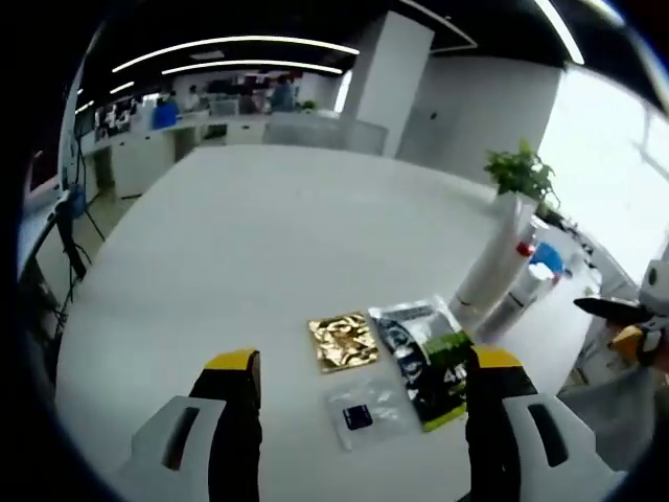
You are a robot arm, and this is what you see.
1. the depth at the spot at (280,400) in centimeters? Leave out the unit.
15.6
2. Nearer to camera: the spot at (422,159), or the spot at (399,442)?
spot at (399,442)
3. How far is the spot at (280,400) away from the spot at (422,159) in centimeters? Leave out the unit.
329.7
